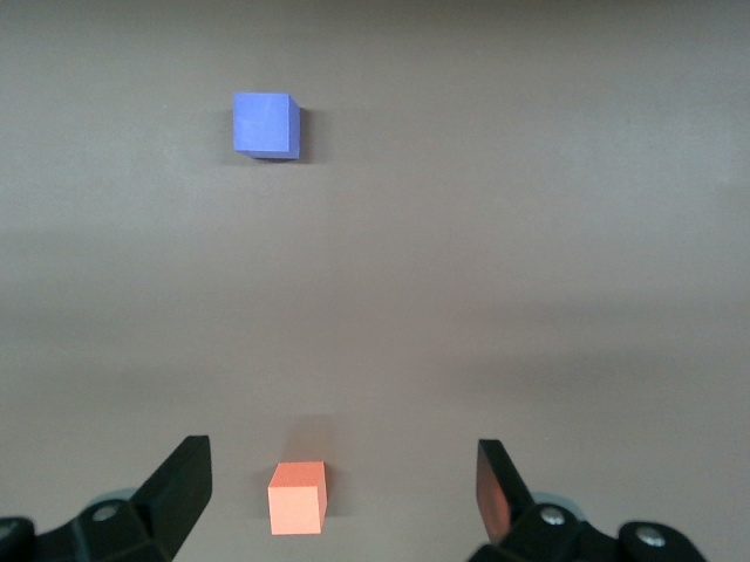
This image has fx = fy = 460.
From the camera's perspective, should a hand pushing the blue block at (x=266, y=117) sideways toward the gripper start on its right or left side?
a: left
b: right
a
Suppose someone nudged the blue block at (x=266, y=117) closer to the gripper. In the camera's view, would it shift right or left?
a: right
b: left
a
